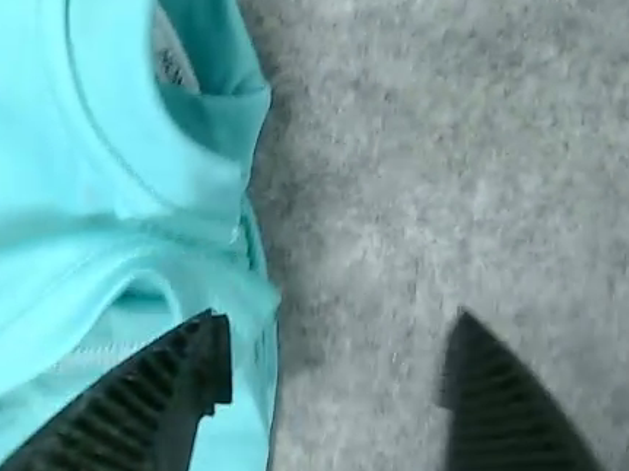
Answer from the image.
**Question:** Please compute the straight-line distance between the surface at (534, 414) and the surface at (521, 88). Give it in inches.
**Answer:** Approximately 3.8 in.

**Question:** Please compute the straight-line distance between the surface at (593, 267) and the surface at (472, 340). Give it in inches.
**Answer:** Approximately 3.2 in.

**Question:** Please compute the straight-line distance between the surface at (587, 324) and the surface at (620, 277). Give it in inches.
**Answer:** Approximately 0.6 in.

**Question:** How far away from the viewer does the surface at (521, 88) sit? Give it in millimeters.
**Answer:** 170 mm from the camera.

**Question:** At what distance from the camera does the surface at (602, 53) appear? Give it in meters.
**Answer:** 0.168 m, roughly.

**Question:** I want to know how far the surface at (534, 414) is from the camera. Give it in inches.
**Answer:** I'd estimate 4.0 in.

